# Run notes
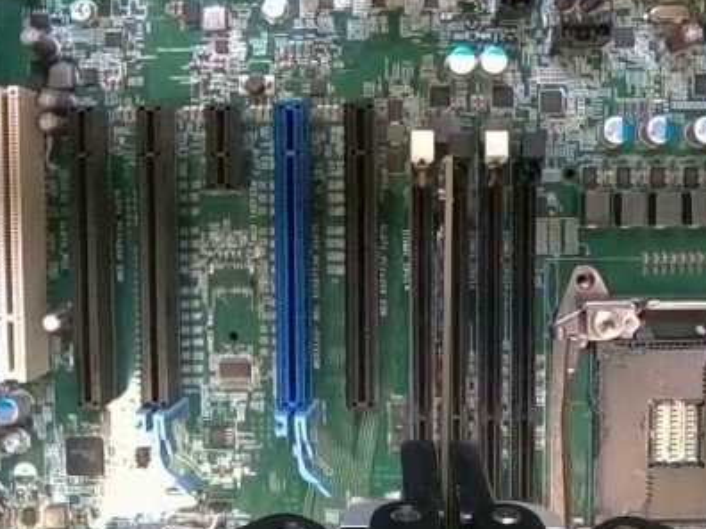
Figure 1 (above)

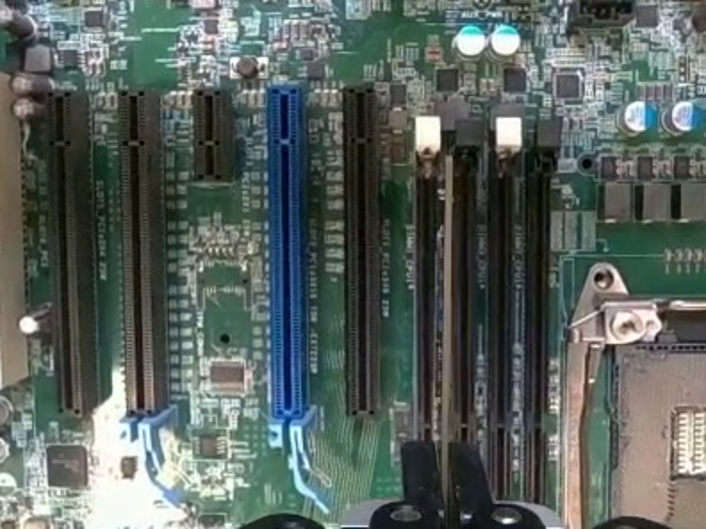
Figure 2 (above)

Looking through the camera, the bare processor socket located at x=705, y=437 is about 19.5 cm away.
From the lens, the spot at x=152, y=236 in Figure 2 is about 19.5 cm away.
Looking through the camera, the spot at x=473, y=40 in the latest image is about 18.5 cm away.
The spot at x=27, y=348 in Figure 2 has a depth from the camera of 20.6 cm.
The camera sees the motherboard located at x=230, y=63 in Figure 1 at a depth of 21.3 cm.
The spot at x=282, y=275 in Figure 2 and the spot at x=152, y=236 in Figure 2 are 3.8 cm apart.
